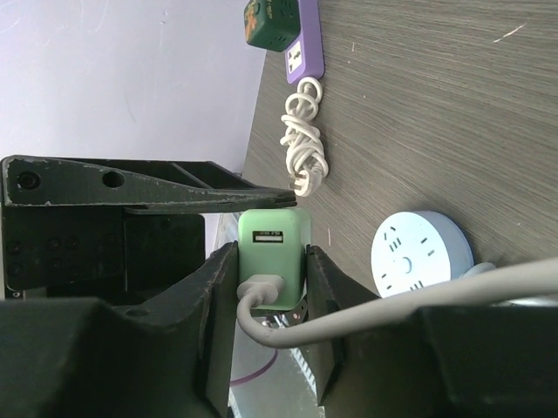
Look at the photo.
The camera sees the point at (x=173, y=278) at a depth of 20 cm.
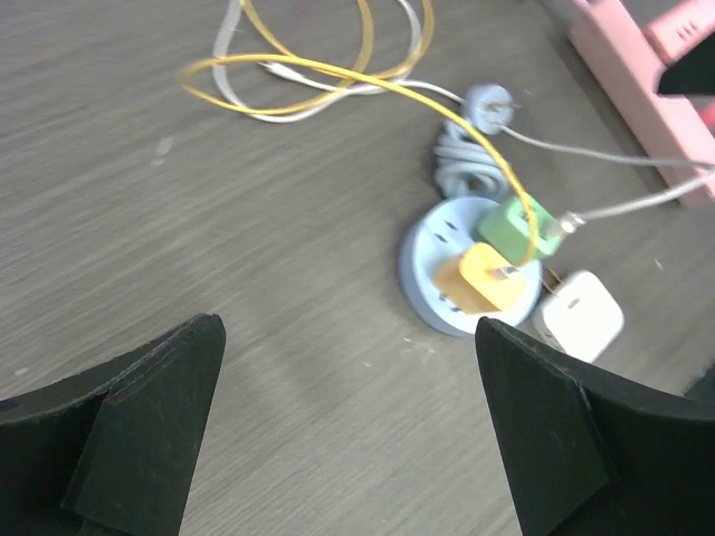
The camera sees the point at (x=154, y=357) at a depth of 10 cm.
